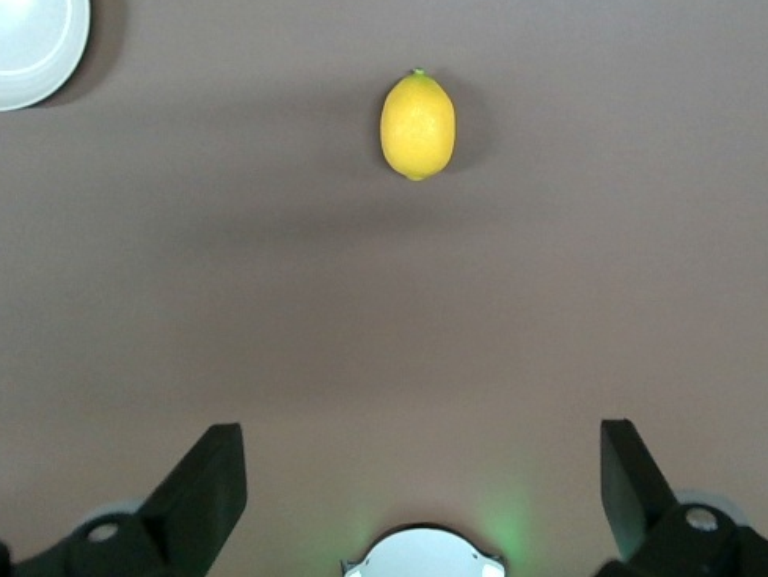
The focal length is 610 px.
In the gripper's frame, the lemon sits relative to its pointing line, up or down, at 87 millimeters up.
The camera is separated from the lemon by 480 millimeters.
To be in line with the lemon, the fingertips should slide 23 millimeters to the left.
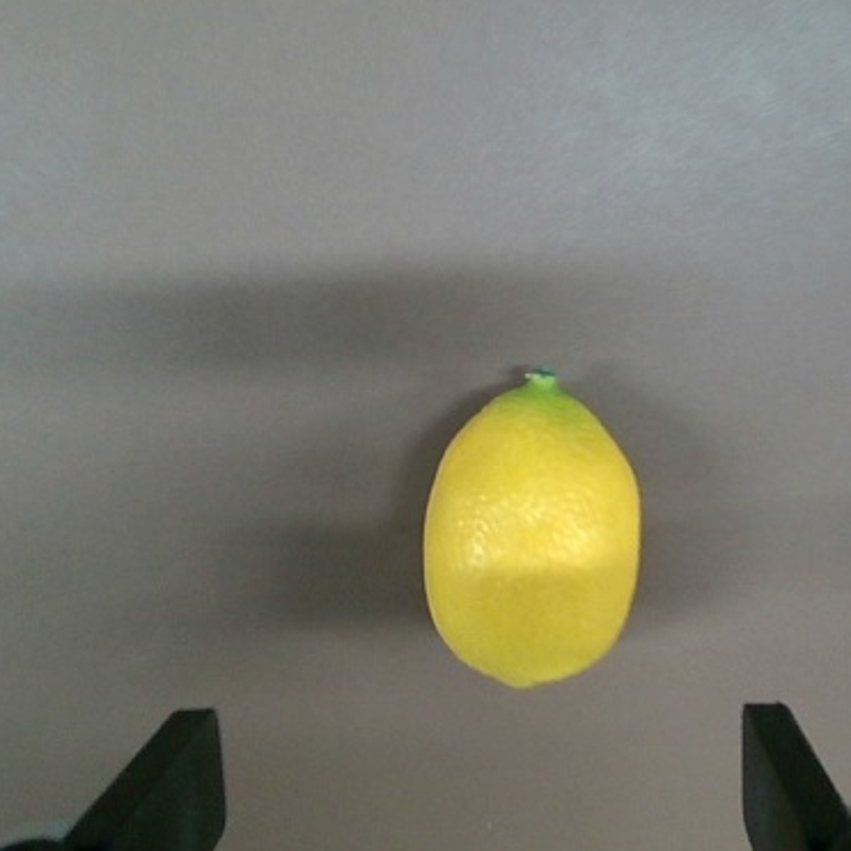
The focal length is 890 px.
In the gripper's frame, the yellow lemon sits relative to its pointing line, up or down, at 18 millimeters up.
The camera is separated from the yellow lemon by 222 millimeters.
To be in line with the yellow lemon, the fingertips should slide 9 millimeters to the right.
